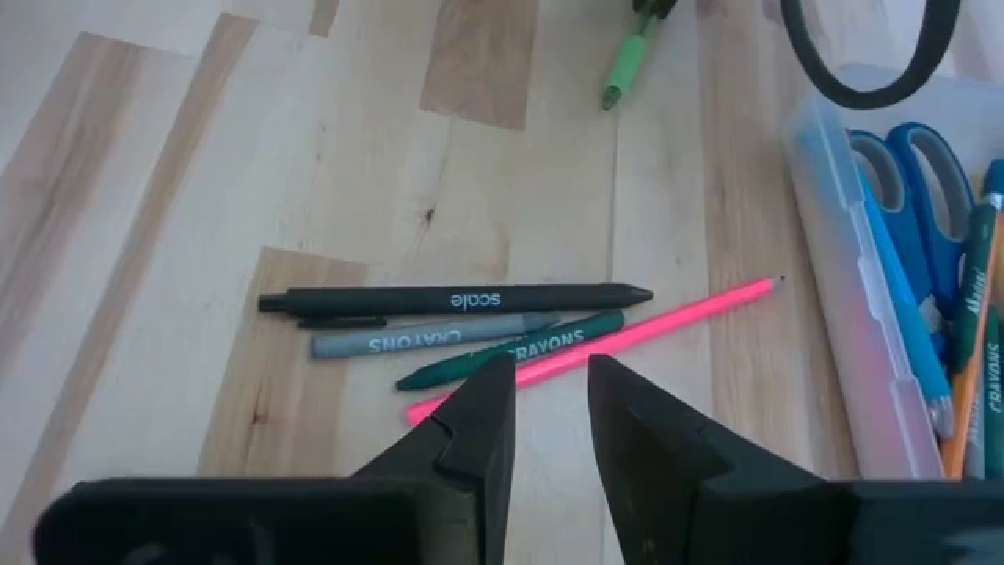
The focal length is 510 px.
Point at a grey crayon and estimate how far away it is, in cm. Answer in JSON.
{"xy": [402, 338], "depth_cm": 17.8}
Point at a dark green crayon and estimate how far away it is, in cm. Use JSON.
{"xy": [562, 336], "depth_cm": 19.0}
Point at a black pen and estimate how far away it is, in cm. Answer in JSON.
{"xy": [305, 303], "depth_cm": 17.3}
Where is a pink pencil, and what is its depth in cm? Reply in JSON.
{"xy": [667, 322], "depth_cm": 20.3}
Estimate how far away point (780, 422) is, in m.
0.20
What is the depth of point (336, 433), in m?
0.17
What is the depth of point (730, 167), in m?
0.24
